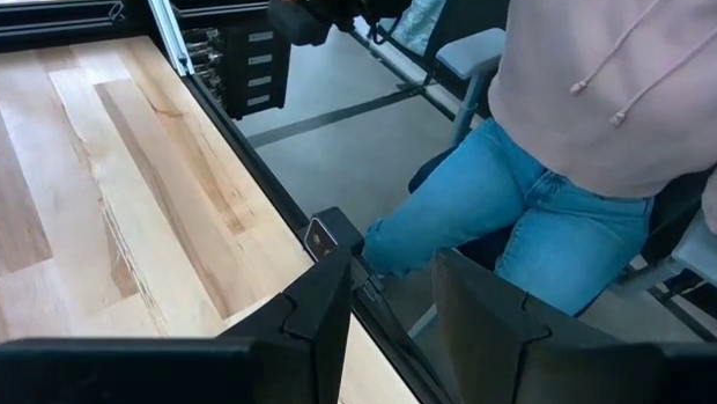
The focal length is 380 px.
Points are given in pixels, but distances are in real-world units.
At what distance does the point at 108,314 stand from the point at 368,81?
2227 millimetres

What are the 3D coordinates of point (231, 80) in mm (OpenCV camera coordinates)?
(-230, -220, 677)

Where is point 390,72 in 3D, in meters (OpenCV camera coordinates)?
(0.211, -0.859, 2.480)

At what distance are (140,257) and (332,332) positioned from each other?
31.5 cm

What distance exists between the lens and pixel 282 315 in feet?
0.217

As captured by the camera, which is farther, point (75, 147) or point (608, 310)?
point (608, 310)

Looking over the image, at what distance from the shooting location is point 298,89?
82.66 inches

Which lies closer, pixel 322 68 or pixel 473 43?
pixel 473 43

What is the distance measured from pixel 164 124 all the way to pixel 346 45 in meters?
2.366

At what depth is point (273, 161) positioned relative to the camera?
5.538ft

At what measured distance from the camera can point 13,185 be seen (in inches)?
13.42

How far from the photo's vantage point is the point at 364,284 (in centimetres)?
33.3

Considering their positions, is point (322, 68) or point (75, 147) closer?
point (75, 147)

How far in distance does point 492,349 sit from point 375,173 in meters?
1.734

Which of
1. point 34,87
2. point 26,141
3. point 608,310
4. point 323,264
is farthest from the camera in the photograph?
point 608,310

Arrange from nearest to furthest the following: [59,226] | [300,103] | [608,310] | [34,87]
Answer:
[59,226] < [34,87] < [608,310] < [300,103]

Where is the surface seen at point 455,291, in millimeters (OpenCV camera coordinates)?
(23, 21, 87)

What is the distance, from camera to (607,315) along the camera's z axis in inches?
58.73

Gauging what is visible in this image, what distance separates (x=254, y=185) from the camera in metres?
0.407

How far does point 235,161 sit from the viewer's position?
42.2cm

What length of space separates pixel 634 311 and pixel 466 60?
1.347 m

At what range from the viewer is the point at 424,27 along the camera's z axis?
7.998ft

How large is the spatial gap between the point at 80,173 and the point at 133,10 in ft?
0.911
